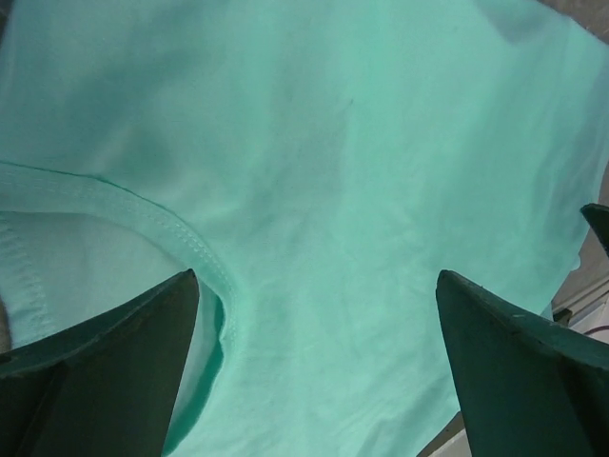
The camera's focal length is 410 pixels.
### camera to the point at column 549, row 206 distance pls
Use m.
about 0.416 meters

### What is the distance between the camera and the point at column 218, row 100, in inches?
about 6.8 inches

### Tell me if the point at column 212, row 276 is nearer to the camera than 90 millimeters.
nope

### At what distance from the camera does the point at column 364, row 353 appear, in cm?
about 30.4 centimeters

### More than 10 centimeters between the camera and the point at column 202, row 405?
yep

